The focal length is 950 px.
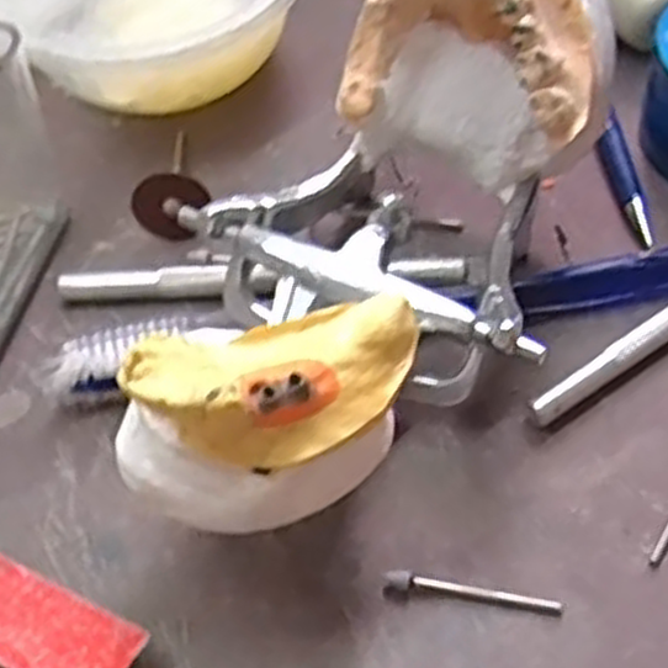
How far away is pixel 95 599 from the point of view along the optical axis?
0.767ft

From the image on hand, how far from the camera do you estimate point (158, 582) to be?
23.5 centimetres

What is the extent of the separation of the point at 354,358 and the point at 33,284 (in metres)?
0.13

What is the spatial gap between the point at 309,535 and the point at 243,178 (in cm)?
12.4

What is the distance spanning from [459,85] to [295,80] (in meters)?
0.09

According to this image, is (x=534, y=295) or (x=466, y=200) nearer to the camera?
(x=534, y=295)

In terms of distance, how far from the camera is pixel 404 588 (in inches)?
8.86

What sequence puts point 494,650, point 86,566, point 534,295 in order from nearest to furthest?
point 494,650 → point 86,566 → point 534,295

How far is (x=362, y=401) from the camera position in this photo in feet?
0.62

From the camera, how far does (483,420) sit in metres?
0.25

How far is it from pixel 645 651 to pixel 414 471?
7.1 cm

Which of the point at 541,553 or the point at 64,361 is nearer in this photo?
the point at 541,553

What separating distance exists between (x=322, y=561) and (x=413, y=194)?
122 mm

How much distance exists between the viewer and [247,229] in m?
0.26

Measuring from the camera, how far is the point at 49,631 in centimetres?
22.4

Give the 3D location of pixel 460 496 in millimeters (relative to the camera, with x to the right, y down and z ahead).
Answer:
(32, 41, 239)

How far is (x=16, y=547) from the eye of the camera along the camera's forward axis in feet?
0.80

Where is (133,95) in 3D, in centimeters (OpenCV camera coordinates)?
(-6.1, -7.3, 30.6)

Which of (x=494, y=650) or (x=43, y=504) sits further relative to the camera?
(x=43, y=504)

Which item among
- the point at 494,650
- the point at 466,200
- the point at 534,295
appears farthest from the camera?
the point at 466,200

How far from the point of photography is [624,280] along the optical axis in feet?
0.86

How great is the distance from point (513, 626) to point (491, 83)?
0.14m

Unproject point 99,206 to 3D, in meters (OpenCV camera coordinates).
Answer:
(-0.072, -0.039, 0.310)
